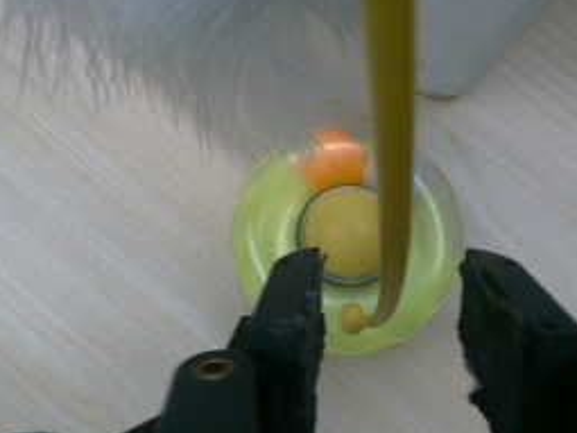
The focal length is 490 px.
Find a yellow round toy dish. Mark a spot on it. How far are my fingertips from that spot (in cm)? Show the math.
Where the fingertips would meet: at (388, 286), depth ≈ 11.2 cm
Yellow round toy dish: at (279, 196), depth ≈ 17.9 cm
Forward = object depth - fingertip depth = 17.9 - 11.2 = 6.7 cm
Right of the fingertips ≈ -3.4 cm
Down from the fingertips ≈ -2.9 cm
Distance = √(forward² + right² + down²) = √(6.7² + (-3.4)² + (-2.9)²) = 8.1 cm
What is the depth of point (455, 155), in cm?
24.0
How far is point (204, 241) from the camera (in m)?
0.23
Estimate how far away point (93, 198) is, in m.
0.22
